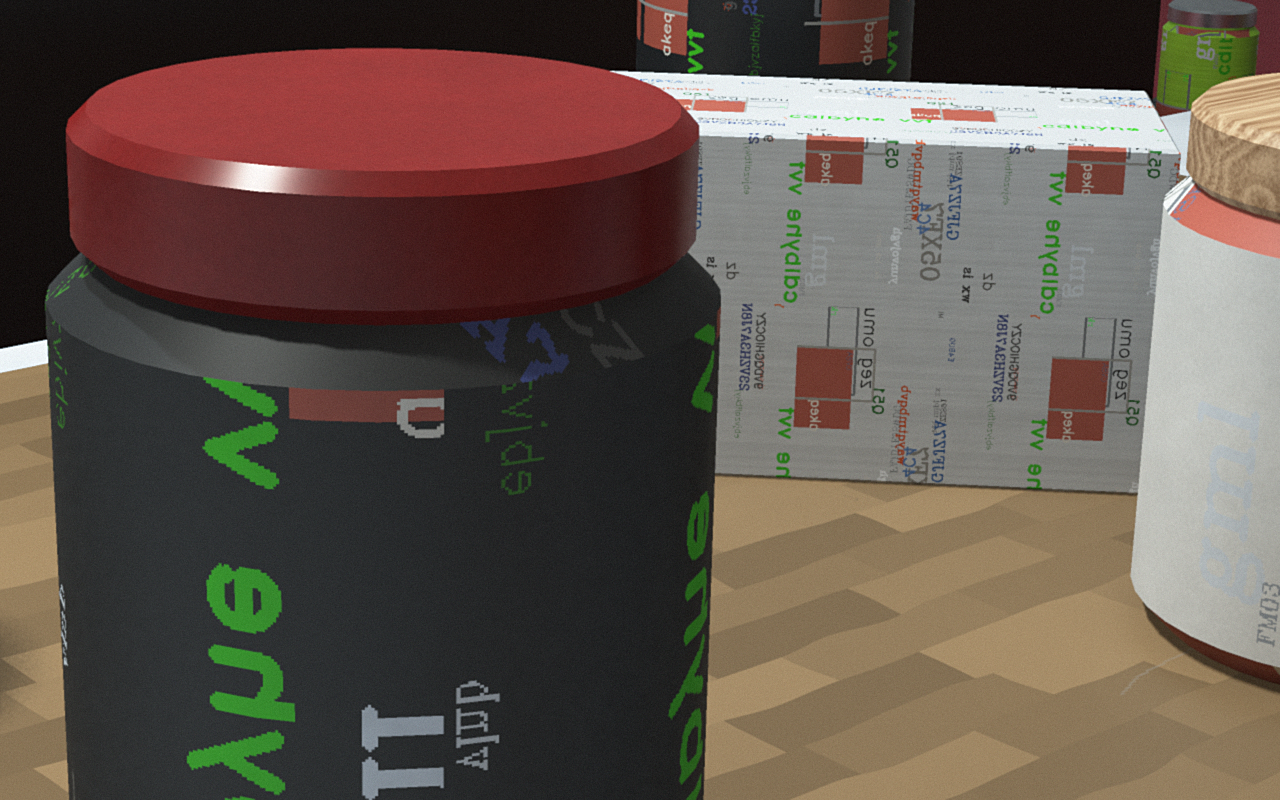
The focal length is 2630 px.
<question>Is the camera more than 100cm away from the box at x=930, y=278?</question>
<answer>No.</answer>
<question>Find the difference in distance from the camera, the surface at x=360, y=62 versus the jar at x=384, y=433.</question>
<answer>4.7cm.</answer>
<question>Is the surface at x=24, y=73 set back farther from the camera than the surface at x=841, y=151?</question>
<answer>Yes.</answer>
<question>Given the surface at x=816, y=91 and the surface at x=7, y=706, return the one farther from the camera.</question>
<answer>The surface at x=816, y=91.</answer>
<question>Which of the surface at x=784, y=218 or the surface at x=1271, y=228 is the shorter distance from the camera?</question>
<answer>The surface at x=1271, y=228.</answer>
